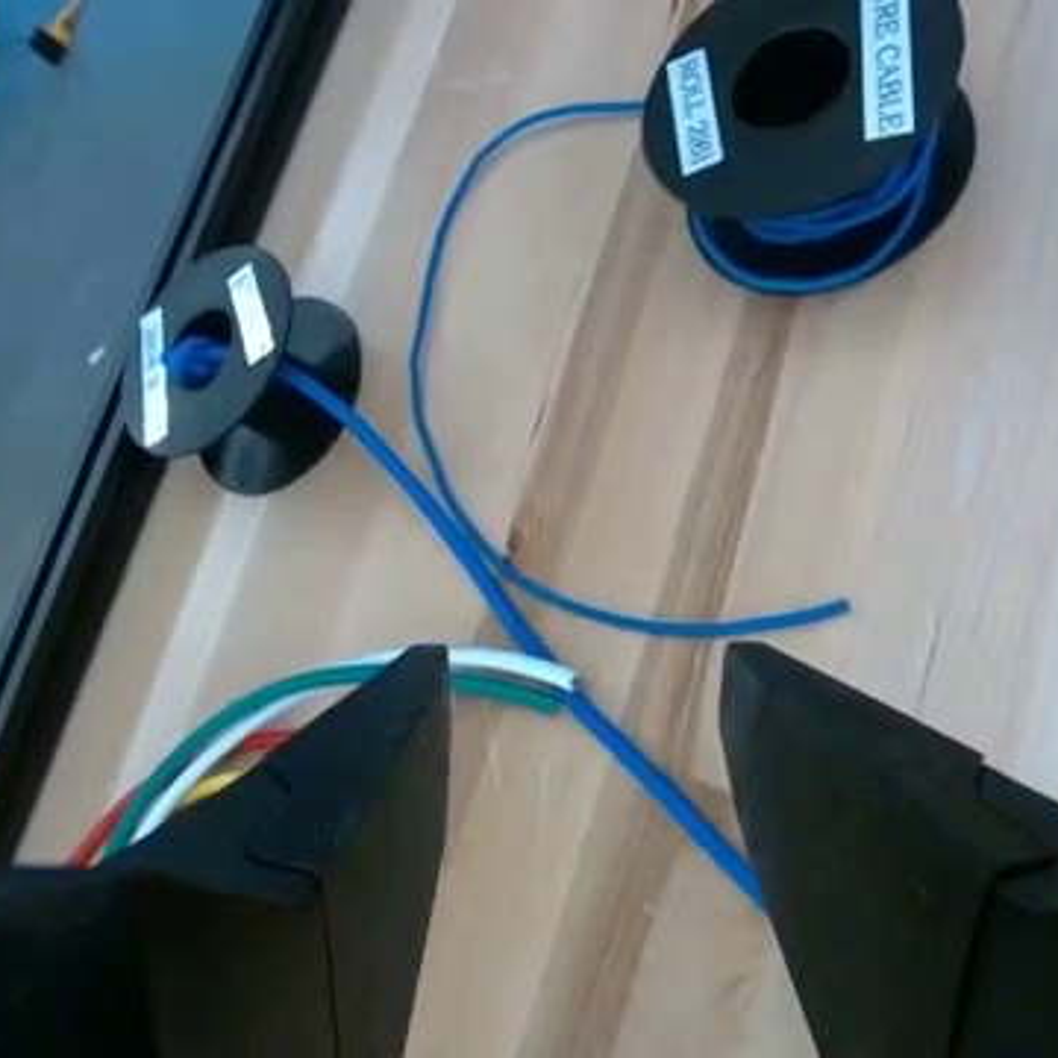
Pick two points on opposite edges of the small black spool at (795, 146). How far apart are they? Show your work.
True size ≈ 7.5 cm
Endpoints: (645, 146), (974, 146)
Size in the image = 974 - 645 = 329 px
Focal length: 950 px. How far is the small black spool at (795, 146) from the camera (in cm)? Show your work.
Distance from the camera = focal length · true size / size in the image = 950 · 7.5 / 329 = 21.7 cm
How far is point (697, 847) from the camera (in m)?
0.198
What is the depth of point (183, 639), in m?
0.292
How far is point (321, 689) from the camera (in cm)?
25.4
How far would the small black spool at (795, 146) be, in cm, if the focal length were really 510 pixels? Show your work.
Distance from the camera = focal length · true size / size in the image = 510 · 7.5 / 329 = 11.6 cm
